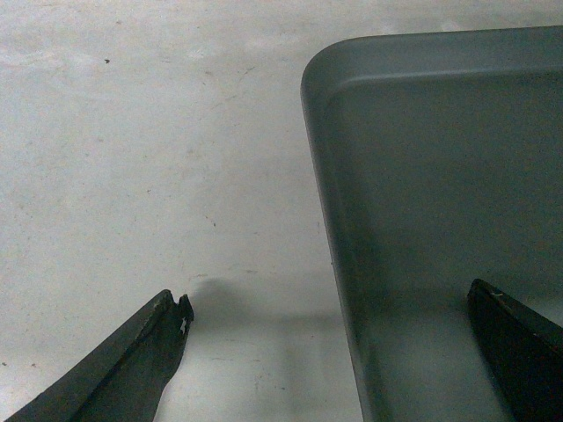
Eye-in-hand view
Prompt: what depth is the tray located at (440, 176) at
(in centimeters) Number only.
Response: 13

Prompt: what depth is the surface at (247, 272) at
(in centimeters) Number only.
Response: 11

Prompt: what depth is the surface at (21, 270) at
(in centimeters) Number only.
Response: 11

Prompt: what depth is the surface at (465, 25) at
(in centimeters) Number only.
Response: 20

Prompt: what depth is the surface at (353, 172) at
(in centimeters) Number only.
Response: 13

Prompt: what depth is the surface at (208, 53) at
(in centimeters) Number only.
Response: 18

